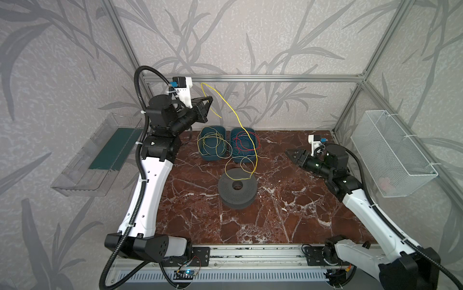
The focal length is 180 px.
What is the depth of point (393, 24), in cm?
76.6
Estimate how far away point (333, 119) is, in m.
1.23
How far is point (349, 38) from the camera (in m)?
0.84
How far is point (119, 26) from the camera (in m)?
0.76
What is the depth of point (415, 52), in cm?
70.8
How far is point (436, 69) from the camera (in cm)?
63.2
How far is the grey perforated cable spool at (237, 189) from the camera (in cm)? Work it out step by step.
Actual span ≈ 19.1 cm
Endpoints: (218, 189), (256, 189)
Span in the image = 256 − 218 = 38 px
Distance = focal length × actual span / span in the image = 180 × 19.1 / 38 = 90.5 cm
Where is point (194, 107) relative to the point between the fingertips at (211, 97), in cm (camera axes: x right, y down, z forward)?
-3.7, 5.1, -8.7
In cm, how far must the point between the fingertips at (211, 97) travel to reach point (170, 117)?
19.7
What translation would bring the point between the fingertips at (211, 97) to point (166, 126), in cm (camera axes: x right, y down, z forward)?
-8.9, 11.6, -15.7
